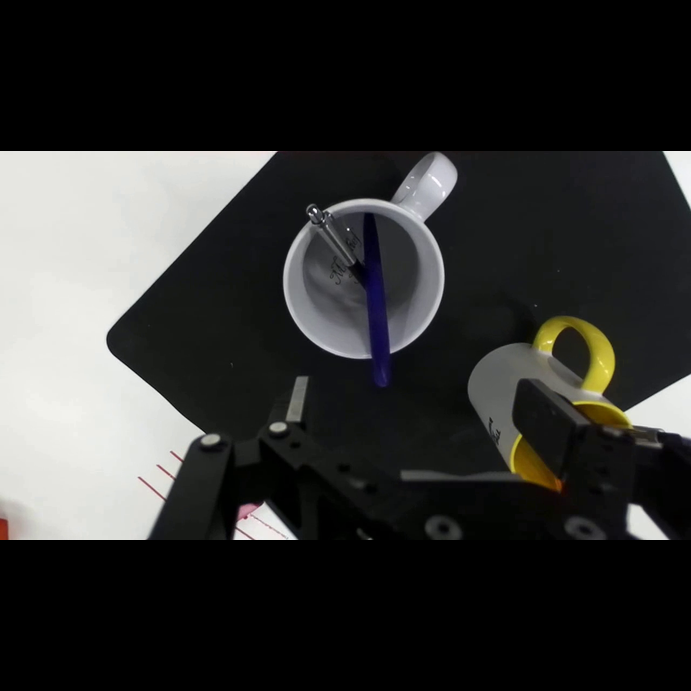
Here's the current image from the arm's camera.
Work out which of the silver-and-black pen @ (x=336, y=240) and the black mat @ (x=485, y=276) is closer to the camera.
silver-and-black pen
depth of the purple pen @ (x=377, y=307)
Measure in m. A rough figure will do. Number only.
0.23
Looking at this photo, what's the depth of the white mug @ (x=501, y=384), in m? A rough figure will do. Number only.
0.29
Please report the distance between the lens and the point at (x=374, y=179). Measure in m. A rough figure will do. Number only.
0.28
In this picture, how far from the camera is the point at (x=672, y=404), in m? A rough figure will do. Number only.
0.36
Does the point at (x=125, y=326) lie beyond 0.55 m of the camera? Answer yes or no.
no
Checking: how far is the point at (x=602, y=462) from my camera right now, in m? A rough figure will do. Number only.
0.10
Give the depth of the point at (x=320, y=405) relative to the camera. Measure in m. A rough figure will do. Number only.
0.36
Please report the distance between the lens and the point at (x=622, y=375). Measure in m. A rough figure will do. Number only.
0.35
